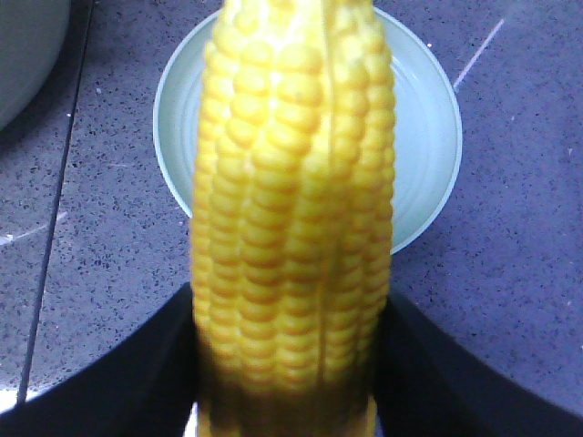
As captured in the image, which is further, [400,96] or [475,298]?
[400,96]

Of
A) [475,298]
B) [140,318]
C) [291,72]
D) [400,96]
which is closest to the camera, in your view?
[291,72]

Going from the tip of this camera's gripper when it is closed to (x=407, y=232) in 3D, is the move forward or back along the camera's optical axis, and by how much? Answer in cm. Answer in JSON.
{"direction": "forward", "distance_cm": 15.4}

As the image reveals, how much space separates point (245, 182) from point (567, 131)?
0.331 metres

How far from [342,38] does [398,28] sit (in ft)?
0.852

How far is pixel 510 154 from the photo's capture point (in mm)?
324

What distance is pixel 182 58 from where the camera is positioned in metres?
0.293

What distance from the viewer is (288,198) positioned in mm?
82

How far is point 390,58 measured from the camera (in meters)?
0.089

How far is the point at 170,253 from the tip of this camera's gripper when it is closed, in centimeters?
17.5

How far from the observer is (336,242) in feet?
0.285

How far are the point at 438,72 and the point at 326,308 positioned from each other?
26.0 cm

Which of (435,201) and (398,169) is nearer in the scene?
(435,201)

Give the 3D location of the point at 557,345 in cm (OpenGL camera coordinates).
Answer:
(16.8, -9.0, -28.9)

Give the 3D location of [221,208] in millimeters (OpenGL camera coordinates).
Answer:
(-13, -1, -86)

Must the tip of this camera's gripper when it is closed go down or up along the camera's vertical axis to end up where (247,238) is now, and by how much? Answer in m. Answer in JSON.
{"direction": "up", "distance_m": 0.023}

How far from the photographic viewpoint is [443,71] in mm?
306

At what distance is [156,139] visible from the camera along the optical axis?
272mm

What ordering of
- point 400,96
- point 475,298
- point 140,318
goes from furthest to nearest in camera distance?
point 400,96 > point 475,298 > point 140,318

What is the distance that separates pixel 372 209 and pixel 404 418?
0.044 m

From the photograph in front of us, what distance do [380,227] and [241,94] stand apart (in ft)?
0.124

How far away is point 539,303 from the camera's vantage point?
296mm

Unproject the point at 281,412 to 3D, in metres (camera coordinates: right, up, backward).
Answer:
(-0.002, -0.044, -0.096)

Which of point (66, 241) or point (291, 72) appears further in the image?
point (66, 241)

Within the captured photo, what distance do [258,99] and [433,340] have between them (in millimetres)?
57

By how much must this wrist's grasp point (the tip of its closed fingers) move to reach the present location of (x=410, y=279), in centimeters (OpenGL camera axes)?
(7.6, -1.9, -17.1)

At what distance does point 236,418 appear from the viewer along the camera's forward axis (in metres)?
0.098
